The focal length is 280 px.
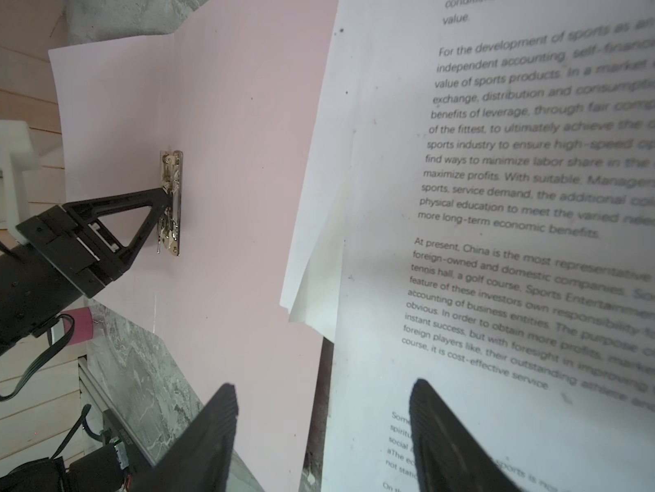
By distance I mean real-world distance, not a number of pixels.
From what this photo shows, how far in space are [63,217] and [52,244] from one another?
2.2cm

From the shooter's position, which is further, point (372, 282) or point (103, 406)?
point (103, 406)

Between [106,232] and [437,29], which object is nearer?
[437,29]

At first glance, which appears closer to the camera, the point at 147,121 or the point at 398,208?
the point at 398,208

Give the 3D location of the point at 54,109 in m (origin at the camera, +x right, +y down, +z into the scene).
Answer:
(-0.569, -0.266, 0.543)

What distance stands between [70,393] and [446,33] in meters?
0.90

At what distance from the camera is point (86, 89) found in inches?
13.52

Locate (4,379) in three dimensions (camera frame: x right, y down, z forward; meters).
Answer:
(-0.640, 0.249, 0.520)

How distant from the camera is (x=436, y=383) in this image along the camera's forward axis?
0.438 feet

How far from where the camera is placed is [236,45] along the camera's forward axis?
0.658 feet

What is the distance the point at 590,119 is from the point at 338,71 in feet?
0.36

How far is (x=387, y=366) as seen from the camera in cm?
14.8

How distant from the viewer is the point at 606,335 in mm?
99

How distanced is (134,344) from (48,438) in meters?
0.47

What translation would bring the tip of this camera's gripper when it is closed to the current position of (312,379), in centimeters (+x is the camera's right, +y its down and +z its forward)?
(-0.6, 3.2, 8.4)

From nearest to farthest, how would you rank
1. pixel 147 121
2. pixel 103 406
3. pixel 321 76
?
pixel 321 76 → pixel 147 121 → pixel 103 406

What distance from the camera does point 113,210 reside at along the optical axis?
0.23 meters

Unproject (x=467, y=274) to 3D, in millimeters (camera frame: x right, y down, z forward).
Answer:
(61, 12, 122)

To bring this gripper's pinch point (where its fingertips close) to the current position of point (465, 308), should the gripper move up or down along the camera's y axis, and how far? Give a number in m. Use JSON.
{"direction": "up", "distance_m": 0.023}

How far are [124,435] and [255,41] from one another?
21.37 inches

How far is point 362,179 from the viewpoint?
14.5 centimetres

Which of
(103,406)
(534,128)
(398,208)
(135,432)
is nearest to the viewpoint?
(534,128)

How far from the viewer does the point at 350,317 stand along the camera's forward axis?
0.16m

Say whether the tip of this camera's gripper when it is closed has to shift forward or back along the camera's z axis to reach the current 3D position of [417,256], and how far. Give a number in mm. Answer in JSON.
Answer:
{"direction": "forward", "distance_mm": 38}

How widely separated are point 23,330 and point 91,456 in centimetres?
31.0

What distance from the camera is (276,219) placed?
0.611 ft

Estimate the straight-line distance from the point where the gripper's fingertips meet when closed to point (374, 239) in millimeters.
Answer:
78
